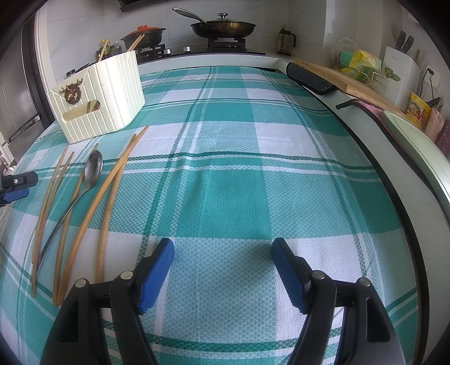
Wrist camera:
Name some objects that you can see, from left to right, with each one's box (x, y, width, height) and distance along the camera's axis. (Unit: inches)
- metal spoon: [37, 150, 66, 120], 6.0 in
- white knife block: [49, 51, 96, 92], 7.4 in
- wooden chopstick: [94, 134, 42, 149], 4.9 in

